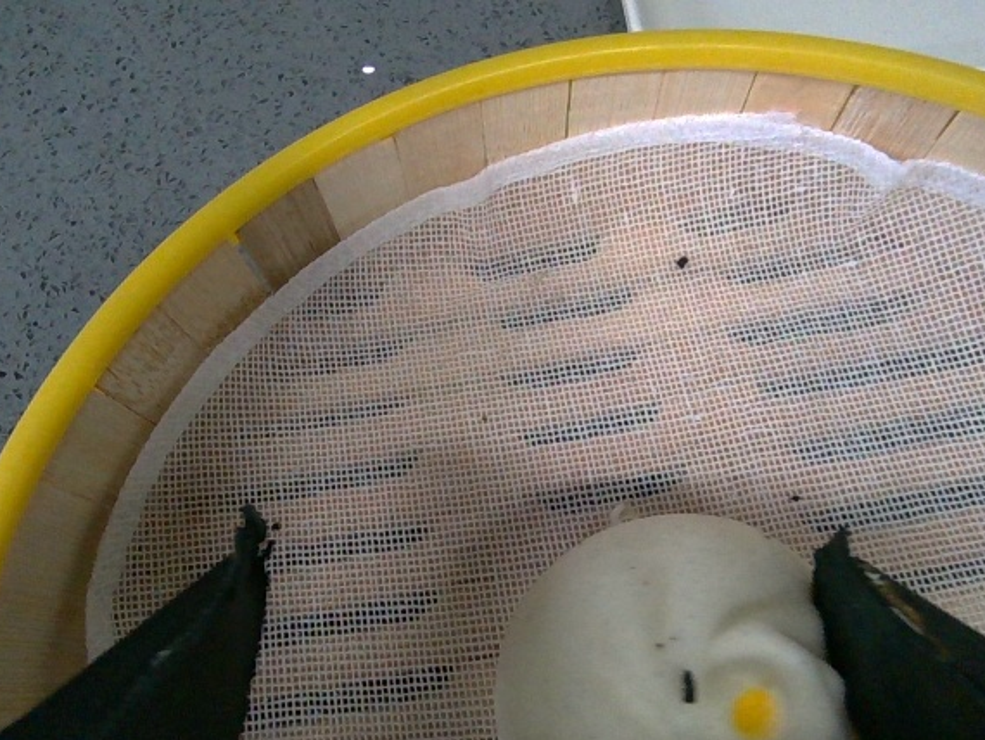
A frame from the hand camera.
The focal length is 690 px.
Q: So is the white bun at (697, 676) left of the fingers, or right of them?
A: Right
